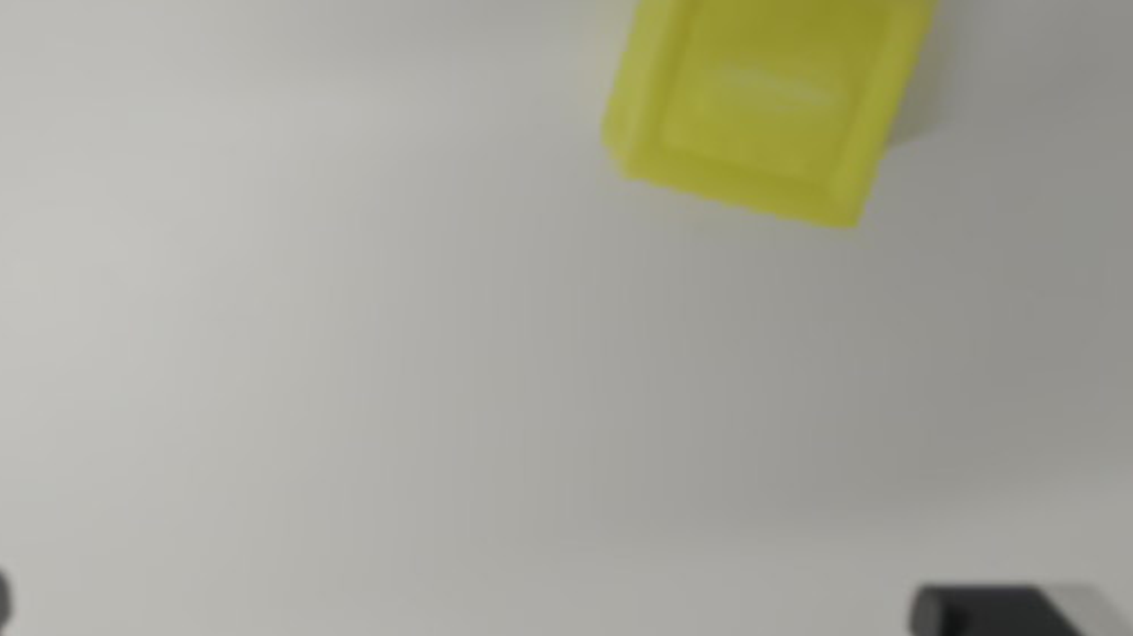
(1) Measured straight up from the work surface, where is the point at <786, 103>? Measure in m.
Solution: 0.054 m
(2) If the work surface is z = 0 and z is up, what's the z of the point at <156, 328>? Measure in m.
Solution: 0.000 m
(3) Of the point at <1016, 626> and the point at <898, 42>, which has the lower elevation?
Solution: the point at <898, 42>
